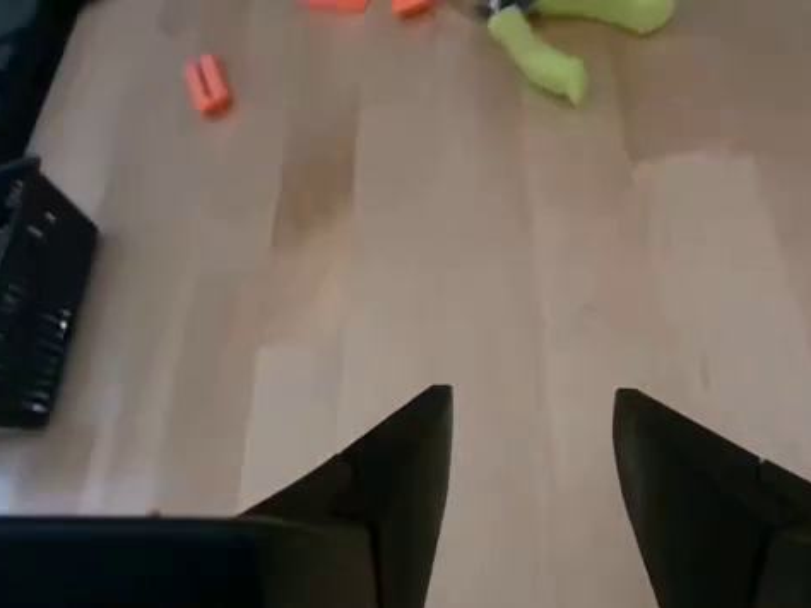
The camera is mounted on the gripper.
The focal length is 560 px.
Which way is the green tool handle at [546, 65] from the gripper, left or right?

right

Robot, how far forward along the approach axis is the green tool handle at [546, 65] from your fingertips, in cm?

19.9

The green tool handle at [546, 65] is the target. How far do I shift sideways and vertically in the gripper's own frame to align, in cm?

2.2 to the right and 7.7 up

